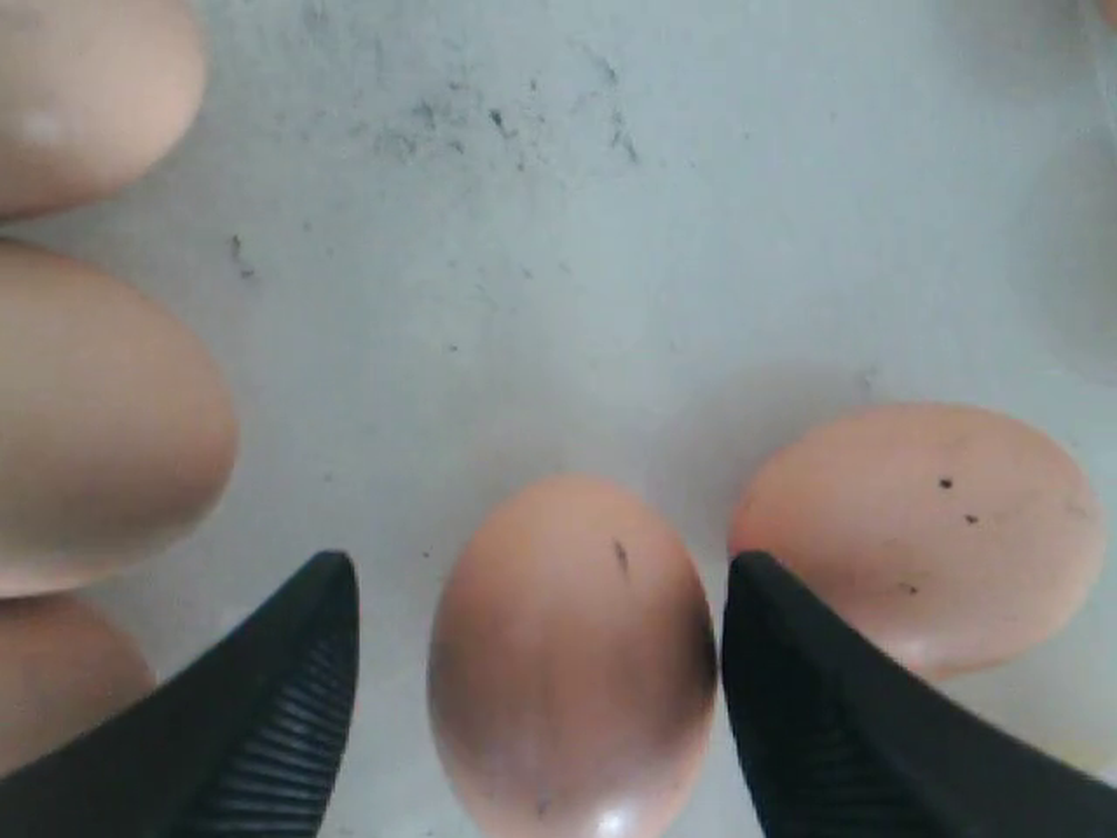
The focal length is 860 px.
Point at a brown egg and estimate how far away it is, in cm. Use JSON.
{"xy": [571, 685], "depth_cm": 10.4}
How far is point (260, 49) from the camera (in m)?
0.13
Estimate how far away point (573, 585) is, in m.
0.11
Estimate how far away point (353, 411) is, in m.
0.14
